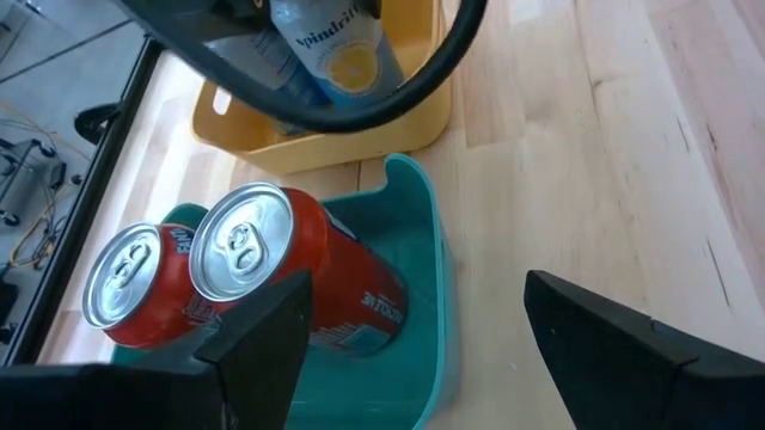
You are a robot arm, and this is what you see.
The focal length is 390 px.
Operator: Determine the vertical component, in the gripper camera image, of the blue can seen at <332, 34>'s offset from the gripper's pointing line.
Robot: up by 8.4 centimetres
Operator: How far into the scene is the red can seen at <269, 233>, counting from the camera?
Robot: about 15.8 centimetres
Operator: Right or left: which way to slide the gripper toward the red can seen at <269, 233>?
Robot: left
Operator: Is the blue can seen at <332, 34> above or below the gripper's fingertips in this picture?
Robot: above
